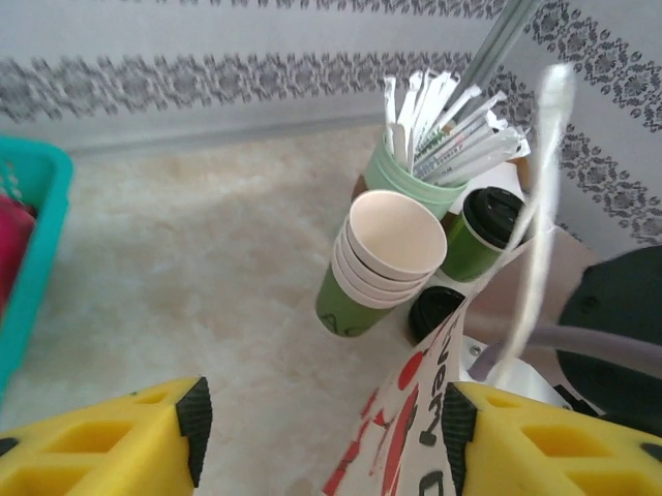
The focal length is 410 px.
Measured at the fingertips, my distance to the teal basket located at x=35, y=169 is 37.1 centimeters.
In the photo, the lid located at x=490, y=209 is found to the right of the gripper.
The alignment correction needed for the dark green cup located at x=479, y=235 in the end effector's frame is 16.8 centimeters right and 10.9 centimeters down.
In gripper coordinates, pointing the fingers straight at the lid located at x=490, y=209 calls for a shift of 18.2 centimeters right and 8.4 centimeters down.
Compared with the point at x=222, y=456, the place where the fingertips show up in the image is higher.
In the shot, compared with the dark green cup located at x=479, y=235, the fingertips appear lower.
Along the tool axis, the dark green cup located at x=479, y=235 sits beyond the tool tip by 34.3 centimeters.
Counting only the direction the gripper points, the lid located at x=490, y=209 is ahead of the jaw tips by 35.9 centimeters.
